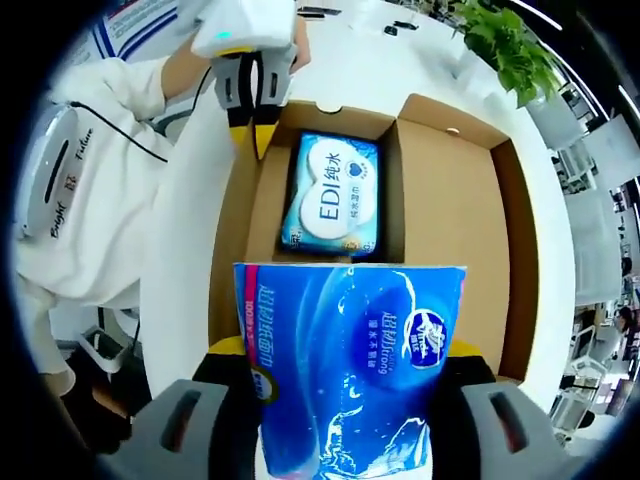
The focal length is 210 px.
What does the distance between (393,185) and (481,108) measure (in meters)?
0.539

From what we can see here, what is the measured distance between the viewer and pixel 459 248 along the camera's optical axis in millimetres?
177

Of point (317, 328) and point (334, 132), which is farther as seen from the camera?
point (334, 132)

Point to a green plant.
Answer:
[505, 45]

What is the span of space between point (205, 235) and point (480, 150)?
14.65 inches

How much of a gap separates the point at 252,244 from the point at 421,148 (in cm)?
21.8

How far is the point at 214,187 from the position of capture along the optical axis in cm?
24.4

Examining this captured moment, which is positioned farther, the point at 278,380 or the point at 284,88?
the point at 284,88

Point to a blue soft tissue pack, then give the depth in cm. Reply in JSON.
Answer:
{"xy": [350, 370], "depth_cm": 6.2}

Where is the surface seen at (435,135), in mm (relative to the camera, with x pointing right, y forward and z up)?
(113, 201, 125)

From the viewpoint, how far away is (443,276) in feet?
0.225

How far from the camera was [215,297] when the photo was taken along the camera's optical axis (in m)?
0.143

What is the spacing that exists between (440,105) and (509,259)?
191mm

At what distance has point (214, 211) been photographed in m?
0.239

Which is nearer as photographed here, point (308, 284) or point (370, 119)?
point (308, 284)

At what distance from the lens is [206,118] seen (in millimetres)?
259

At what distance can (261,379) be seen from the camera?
65 mm

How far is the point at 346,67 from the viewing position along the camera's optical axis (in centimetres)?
33.4

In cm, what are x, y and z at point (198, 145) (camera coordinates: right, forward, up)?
(-21.7, 24.9, 15.3)
